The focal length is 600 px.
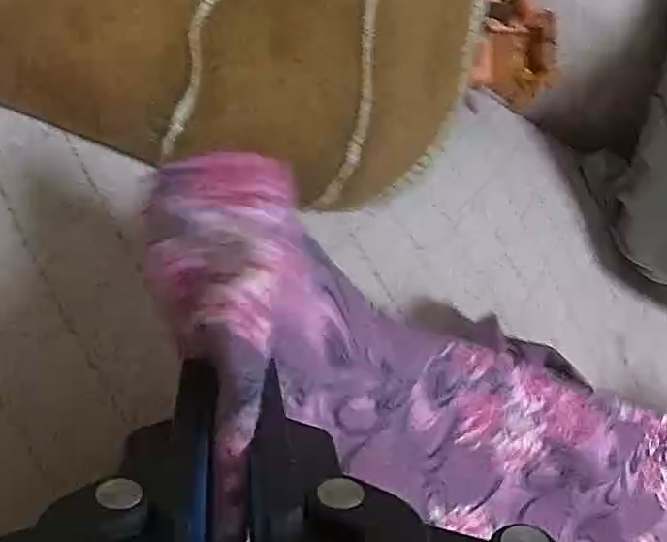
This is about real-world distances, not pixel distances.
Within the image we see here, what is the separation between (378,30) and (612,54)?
0.256 metres

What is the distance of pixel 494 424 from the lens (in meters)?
0.201

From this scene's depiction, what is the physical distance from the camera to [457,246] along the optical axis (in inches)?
12.64

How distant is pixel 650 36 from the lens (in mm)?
382

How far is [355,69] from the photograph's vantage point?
0.234 m

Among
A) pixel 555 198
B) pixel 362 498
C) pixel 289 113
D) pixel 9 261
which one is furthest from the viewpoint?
pixel 555 198

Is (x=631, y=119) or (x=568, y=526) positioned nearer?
(x=568, y=526)

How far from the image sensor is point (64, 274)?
19.0cm

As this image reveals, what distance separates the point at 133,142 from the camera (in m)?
0.209

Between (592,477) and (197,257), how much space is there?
0.707 ft

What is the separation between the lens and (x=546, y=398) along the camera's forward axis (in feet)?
0.723

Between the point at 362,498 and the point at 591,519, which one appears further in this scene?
the point at 591,519

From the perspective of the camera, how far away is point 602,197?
44.0 cm

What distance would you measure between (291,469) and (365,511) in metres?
0.016

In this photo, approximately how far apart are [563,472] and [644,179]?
0.251 metres

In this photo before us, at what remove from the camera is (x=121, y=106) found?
19.9 centimetres

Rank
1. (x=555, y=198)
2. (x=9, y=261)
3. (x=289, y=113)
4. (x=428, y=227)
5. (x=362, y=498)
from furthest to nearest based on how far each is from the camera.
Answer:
(x=555, y=198), (x=428, y=227), (x=289, y=113), (x=9, y=261), (x=362, y=498)

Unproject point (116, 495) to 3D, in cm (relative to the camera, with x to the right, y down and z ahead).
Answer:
(-2.9, 3.2, 7.5)

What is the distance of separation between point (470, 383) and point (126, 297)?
123mm

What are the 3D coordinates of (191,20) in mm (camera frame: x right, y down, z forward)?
(-51, -93, 203)

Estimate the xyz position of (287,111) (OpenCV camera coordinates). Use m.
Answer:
(-0.017, -0.061, 0.224)

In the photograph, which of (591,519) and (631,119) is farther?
(631,119)

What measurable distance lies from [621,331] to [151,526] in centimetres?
40.9
